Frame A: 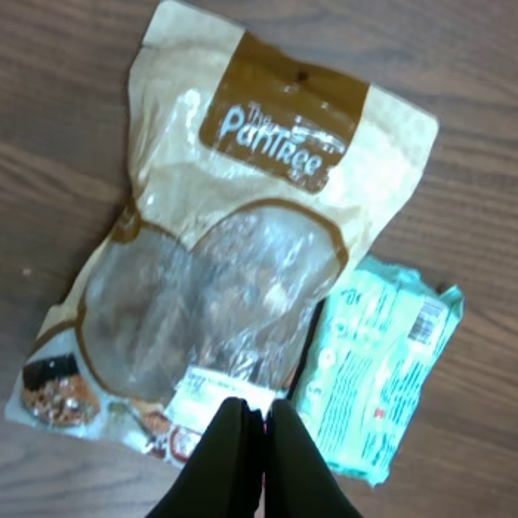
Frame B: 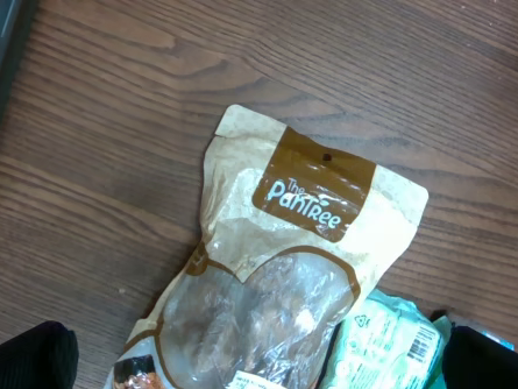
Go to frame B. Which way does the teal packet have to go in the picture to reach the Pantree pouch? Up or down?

up

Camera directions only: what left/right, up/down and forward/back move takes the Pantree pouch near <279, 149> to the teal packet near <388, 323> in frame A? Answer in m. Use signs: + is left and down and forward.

[-0.062, +0.089, +0.034]

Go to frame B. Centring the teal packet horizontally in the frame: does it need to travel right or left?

left

